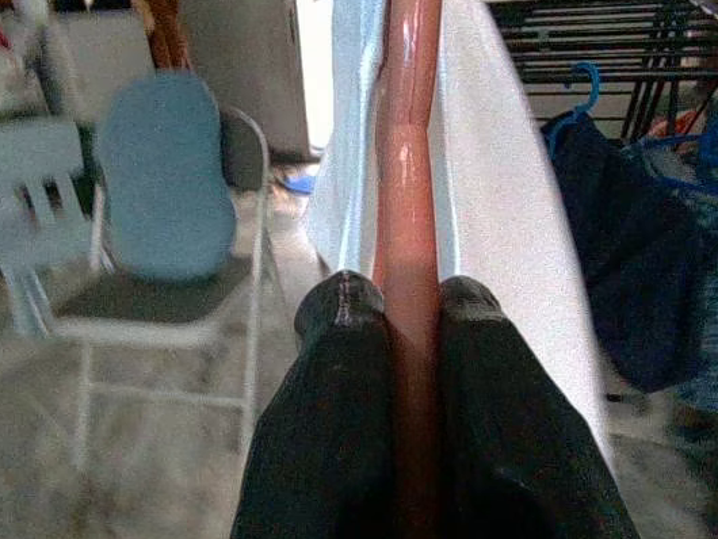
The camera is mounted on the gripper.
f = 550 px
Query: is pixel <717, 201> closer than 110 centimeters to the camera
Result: Yes.
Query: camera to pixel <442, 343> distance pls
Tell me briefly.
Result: From the viewpoint of this photo, pixel <442, 343> is 7.9 centimeters away.
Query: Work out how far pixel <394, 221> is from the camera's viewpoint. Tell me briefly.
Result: Seen from the camera, pixel <394, 221> lies at a depth of 10.0 centimeters.
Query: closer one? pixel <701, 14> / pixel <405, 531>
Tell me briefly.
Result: Depth-wise, of pixel <701, 14> and pixel <405, 531>, the nearer is pixel <405, 531>.
